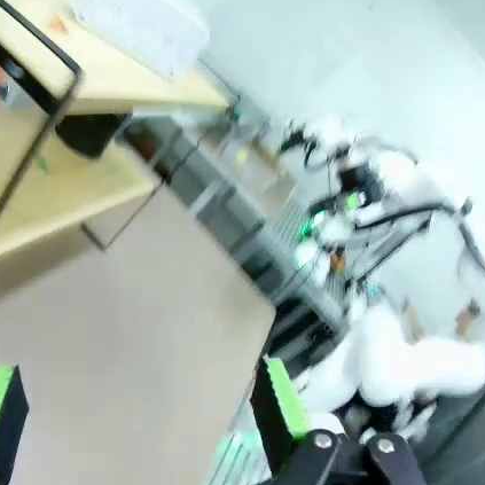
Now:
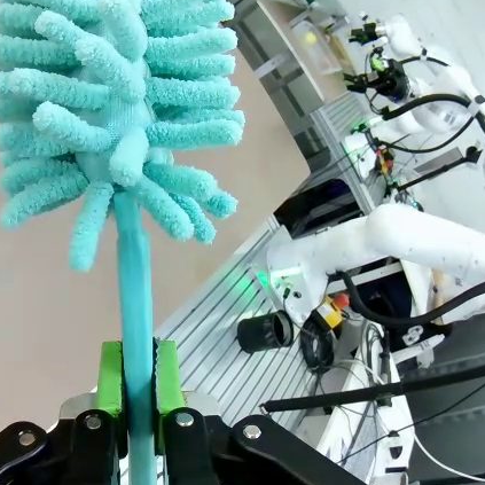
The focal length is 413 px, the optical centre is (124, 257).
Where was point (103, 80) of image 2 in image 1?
out of view
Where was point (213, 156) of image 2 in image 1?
[178, 339]
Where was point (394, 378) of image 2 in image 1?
hidden
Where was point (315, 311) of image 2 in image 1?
hidden
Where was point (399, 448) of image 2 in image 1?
out of view
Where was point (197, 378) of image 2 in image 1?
out of view
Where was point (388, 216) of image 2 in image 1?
[372, 348]
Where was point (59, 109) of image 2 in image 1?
out of view
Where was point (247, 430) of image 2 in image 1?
on the gripper
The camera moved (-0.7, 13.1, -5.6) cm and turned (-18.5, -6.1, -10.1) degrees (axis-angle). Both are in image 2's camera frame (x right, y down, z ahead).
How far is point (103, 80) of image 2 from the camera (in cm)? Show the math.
Same point in image 1: out of view, so can't triangulate
Depth ~ 9.9 cm
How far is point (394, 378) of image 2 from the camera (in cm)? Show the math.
Same point in image 1: hidden, so can't triangulate
Depth ~ 115.4 cm
